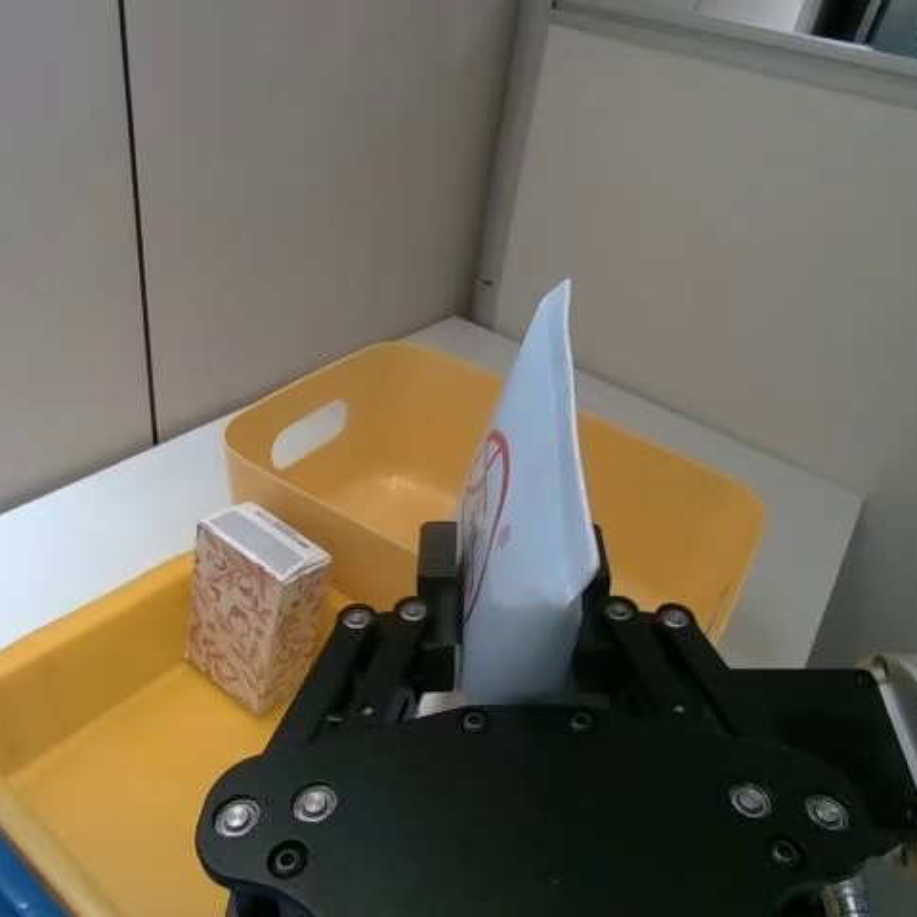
Compared to 5 in, is the pale patterned soft pack located at (260,574) wider?

No.

The pale patterned soft pack located at (260,574) — real length?

4.2 in.

